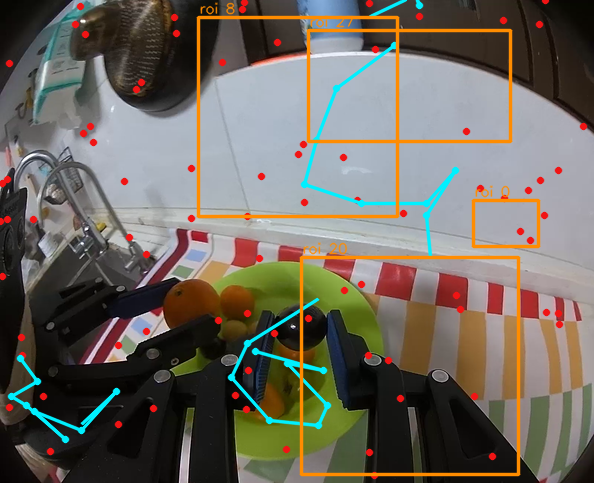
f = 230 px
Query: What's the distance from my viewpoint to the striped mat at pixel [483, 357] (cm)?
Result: 16.6 cm
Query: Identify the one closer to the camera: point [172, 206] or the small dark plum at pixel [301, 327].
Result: the small dark plum at pixel [301, 327]
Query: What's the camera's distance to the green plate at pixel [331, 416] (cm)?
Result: 15.2 cm
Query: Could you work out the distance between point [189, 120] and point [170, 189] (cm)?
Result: 14.2 cm
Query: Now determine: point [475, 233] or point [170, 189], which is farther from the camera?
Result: point [170, 189]
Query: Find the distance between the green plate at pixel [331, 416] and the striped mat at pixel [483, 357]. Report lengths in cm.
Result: 17.0 cm
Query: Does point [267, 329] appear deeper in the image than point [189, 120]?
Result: no
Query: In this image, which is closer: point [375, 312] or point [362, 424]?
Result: point [362, 424]
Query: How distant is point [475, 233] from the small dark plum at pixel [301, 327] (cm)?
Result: 23.1 cm
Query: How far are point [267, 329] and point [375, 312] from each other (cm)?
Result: 16.6 cm
